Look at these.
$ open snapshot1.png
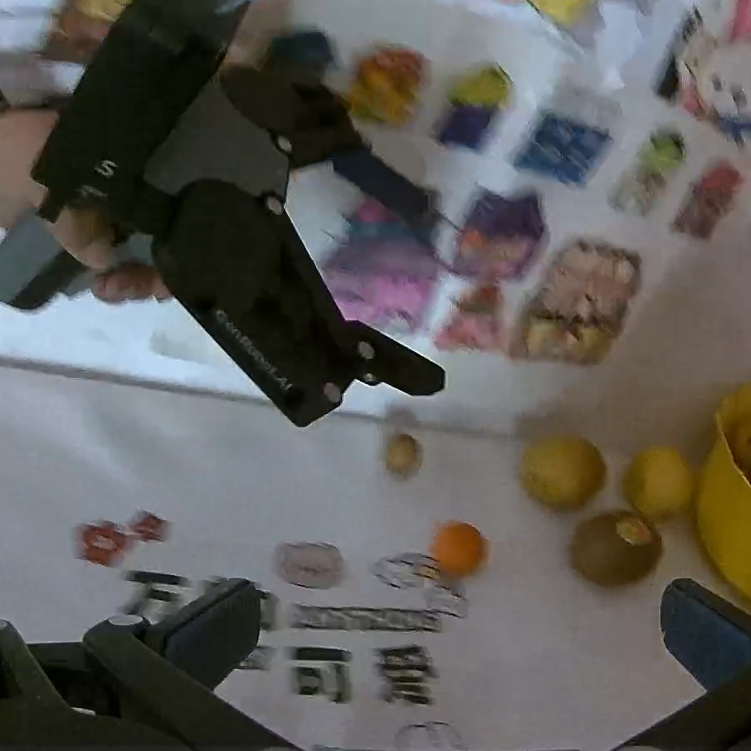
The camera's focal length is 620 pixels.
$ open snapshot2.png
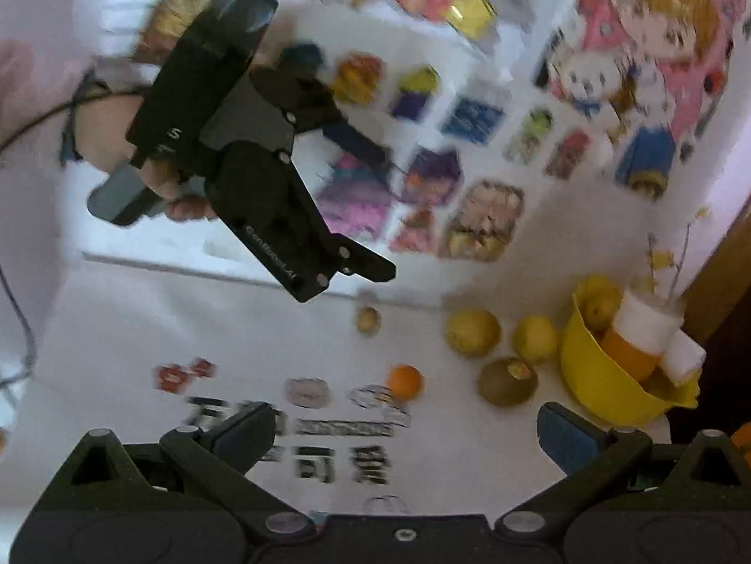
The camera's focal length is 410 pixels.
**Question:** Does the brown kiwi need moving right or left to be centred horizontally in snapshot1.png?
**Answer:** Left.

